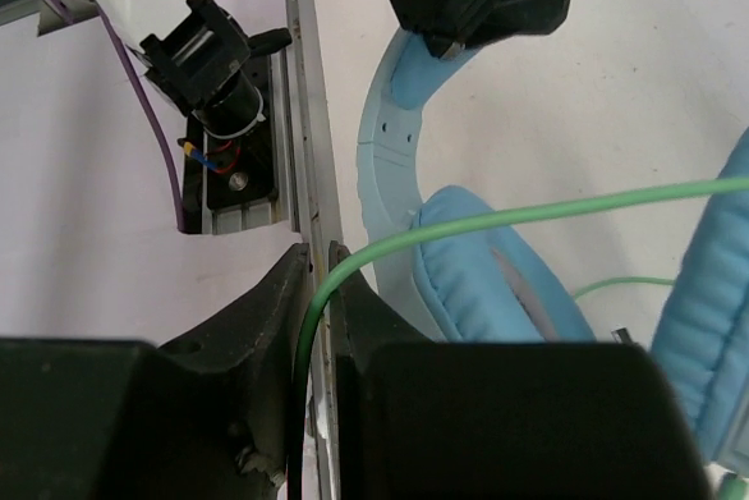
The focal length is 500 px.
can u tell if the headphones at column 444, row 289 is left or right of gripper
Going by the photo, right.
